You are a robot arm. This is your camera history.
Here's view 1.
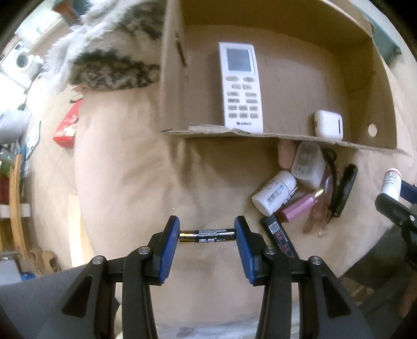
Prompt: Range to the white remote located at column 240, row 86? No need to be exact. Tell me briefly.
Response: About 15 centimeters from the camera.

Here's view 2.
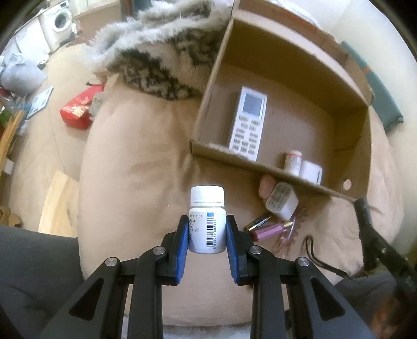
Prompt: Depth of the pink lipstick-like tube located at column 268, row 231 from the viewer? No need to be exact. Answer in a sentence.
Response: I'd estimate 19 centimeters.

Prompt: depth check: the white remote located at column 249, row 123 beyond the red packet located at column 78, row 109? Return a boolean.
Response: False

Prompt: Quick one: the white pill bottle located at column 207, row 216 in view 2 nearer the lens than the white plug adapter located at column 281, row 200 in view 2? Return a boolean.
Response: True

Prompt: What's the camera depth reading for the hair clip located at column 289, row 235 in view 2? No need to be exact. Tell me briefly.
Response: 21 centimeters, roughly.

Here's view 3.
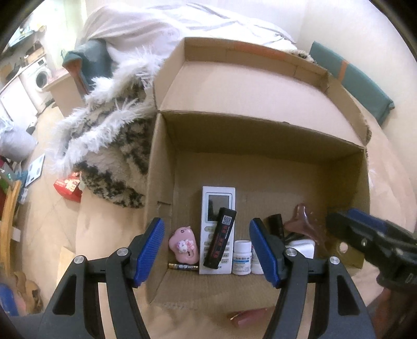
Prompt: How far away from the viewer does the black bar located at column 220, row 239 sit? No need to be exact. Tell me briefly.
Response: Around 19 centimeters.

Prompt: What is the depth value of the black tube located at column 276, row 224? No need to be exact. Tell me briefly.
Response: Close to 21 centimeters.

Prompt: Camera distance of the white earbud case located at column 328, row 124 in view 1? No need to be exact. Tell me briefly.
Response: Somewhere near 15 centimeters.

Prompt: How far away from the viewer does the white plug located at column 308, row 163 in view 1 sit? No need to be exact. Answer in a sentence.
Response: The camera is 15 centimeters from the white plug located at column 308, row 163 in view 1.

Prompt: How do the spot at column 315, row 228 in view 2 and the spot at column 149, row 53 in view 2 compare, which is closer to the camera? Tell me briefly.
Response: The spot at column 149, row 53 in view 2, it seems.

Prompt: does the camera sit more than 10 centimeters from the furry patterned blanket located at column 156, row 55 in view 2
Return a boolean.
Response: True

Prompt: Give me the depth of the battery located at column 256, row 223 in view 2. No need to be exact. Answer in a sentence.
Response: It's about 20 centimeters away.

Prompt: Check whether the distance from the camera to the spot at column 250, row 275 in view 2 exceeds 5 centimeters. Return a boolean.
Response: True

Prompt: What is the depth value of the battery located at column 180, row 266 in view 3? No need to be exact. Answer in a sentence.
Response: I'd say 20 centimeters.

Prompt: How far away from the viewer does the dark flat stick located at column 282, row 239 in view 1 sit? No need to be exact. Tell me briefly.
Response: Estimated at 15 centimeters.

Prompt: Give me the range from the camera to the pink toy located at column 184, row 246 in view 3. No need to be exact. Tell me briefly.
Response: Around 19 centimeters.

